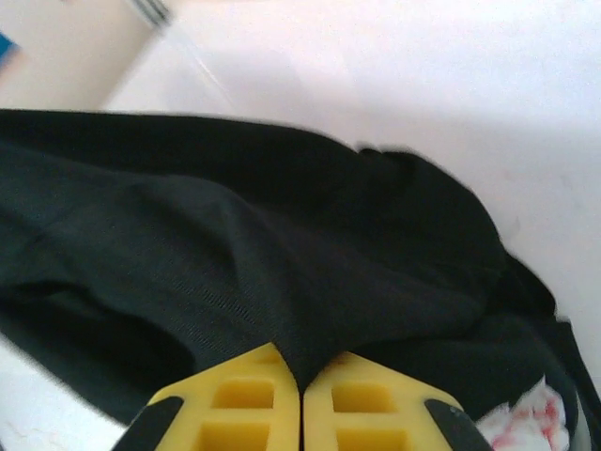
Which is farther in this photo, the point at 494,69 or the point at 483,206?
the point at 494,69

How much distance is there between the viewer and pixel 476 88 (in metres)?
0.353

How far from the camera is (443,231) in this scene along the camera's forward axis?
271 millimetres

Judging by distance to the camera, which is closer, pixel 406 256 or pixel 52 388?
pixel 406 256

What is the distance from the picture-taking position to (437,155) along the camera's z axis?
34.1 cm

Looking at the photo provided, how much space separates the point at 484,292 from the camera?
0.771ft

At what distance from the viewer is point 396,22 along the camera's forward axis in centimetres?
43.7

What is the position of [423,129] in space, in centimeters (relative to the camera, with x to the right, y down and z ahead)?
(12.1, -9.4, 35.9)

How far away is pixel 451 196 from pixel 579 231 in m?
0.093

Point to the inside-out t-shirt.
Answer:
(235, 254)

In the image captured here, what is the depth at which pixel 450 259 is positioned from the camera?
25.7cm

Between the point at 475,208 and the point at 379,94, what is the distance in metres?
0.183

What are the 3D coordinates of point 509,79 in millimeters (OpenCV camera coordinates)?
(197, -137, 342)

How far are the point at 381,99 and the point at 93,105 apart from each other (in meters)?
0.600

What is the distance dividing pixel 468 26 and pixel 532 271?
0.274 metres

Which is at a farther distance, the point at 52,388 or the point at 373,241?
the point at 52,388

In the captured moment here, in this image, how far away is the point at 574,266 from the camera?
0.259 m

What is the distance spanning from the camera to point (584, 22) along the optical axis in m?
0.335
